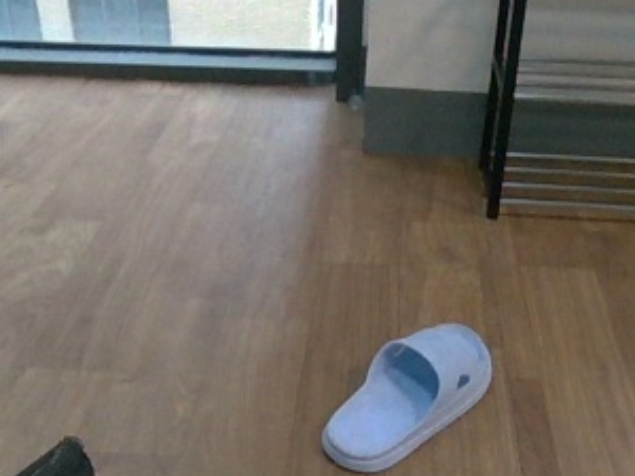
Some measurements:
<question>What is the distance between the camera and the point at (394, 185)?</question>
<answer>1316 mm.</answer>
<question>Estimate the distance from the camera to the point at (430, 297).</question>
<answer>1018 mm.</answer>
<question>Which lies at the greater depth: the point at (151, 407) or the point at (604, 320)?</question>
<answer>The point at (604, 320).</answer>
